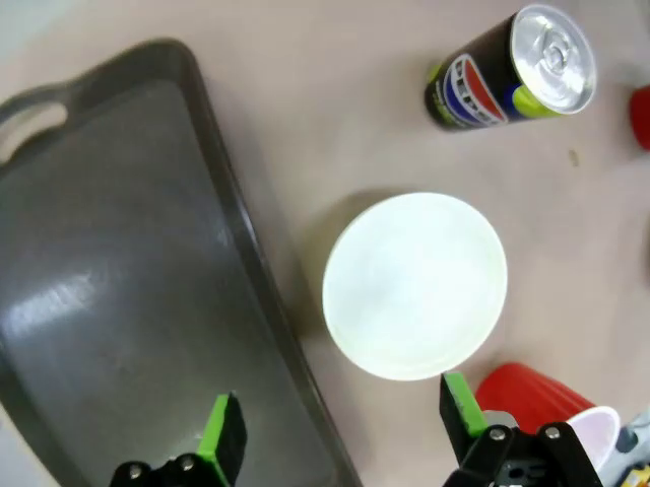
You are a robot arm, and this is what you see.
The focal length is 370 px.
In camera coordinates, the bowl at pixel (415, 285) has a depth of 8.6 in.
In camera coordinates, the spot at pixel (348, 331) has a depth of 8.1 in.
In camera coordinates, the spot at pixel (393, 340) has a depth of 8.5 in.
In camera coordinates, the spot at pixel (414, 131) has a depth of 9.2 in.
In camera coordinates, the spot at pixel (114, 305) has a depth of 9.1 in.
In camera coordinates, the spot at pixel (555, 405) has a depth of 7.9 in.
